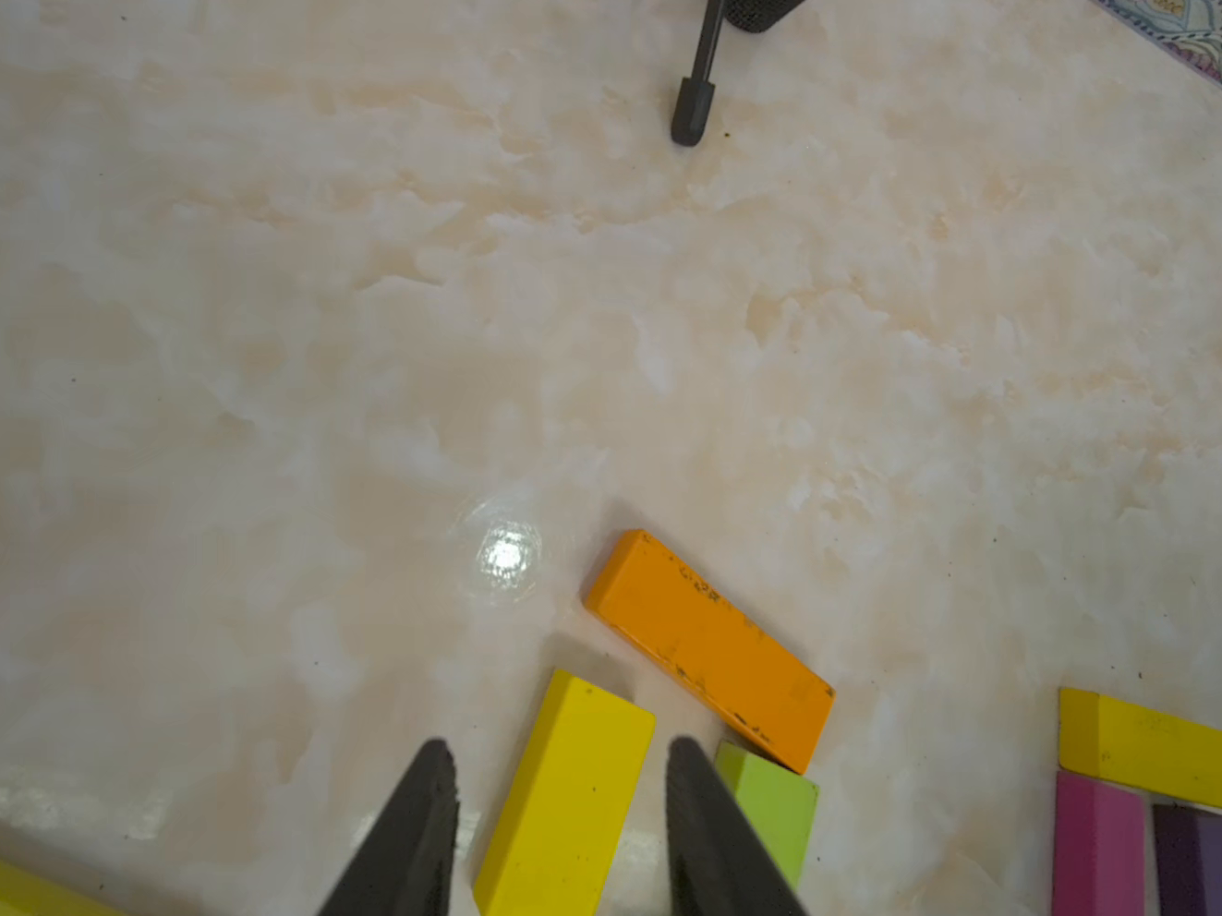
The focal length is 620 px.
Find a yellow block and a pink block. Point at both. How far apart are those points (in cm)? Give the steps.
Yellow block: pixel (544, 872), depth ≈ 16.3 cm
Pink block: pixel (1098, 834), depth ≈ 23.1 cm
Offset in the image plane ≈ 20.7 cm
Depth offset = 23.1 − 16.3 = 6.8 cm
Total distance = √(offset in the image plane² + depth offset²) = √(20.7² + 6.8²) = 21.8 cm
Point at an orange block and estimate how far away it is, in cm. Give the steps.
Location: (648, 598)
Opposite edges: (608, 562), (818, 736)
Apparent size = √((818 − 608)² + (736 − 562)²) = 273 px
True size ≈ 8.8 cm
Depth = focal length × true size ÷ apparent size = 620 × 8.8 ÷ 273 = 20.0 cm
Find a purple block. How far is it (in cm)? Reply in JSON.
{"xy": [1203, 903], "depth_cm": 24.3}
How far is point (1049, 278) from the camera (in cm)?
30.4
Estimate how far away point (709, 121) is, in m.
0.248
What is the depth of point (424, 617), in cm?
17.8
